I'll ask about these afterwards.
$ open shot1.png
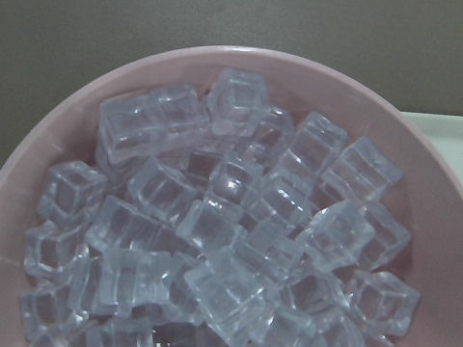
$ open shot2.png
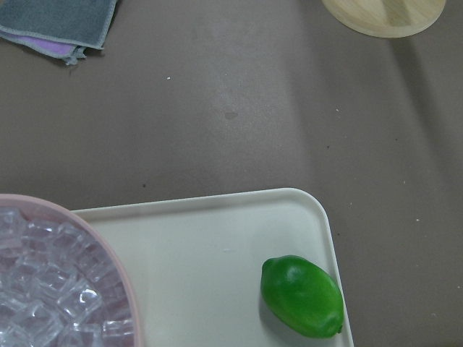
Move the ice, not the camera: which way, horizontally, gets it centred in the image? right
